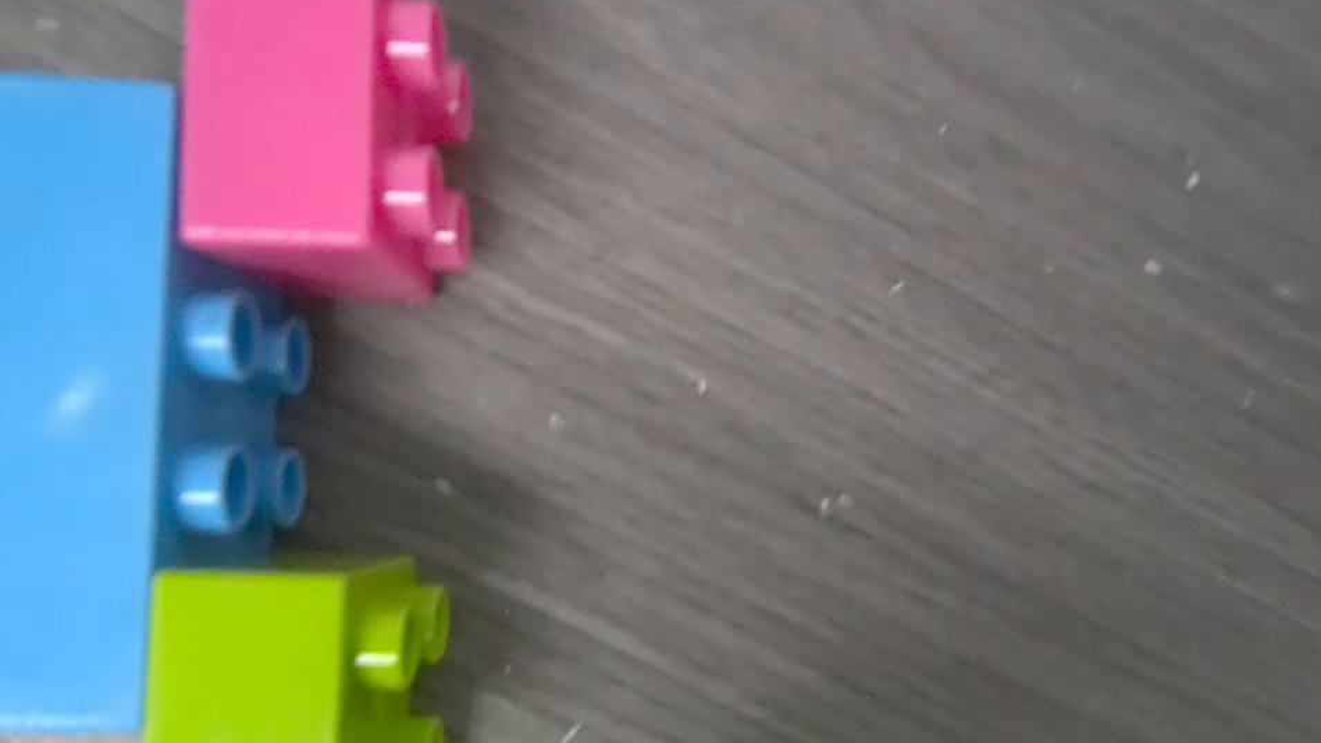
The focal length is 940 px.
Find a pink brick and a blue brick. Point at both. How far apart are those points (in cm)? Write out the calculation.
Pink brick: at (321, 109), depth ≈ 9.9 cm
Blue brick: at (136, 358), depth ≈ 9.4 cm
Difference across the image ≈ 3.0 cm
Depth difference = 9.9 - 9.4 = 0.5 cm
Total distance = √(difference across the image² + depth difference²) = √(3.0² + 0.5²) = 3.0 cm
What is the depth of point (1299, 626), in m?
0.136
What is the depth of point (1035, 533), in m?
0.134
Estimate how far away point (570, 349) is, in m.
0.130
